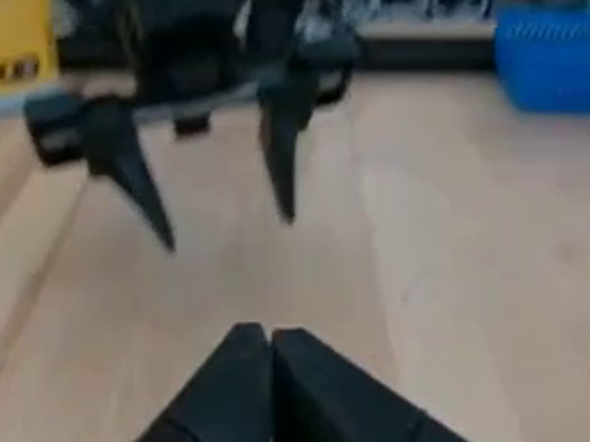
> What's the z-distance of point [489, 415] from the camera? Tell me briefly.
The picture puts point [489, 415] at a depth of 34.2 cm.
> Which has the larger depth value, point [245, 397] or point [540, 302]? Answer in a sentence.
Between point [245, 397] and point [540, 302], the more distant from the lens is point [540, 302].
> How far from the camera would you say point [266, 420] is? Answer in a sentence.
From the viewpoint of this photo, point [266, 420] is 7.6 cm away.
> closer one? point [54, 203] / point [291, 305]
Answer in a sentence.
Of the two, point [54, 203] and point [291, 305], the one nearest the camera is point [291, 305].
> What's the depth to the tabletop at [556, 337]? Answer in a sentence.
The estimated depth of the tabletop at [556, 337] from the camera is 39.7 cm.
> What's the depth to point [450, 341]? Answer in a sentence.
From the viewpoint of this photo, point [450, 341] is 38.9 cm away.
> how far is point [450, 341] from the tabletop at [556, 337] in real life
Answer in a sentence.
Measured point to point, the tabletop at [556, 337] and point [450, 341] are 5.4 cm apart.
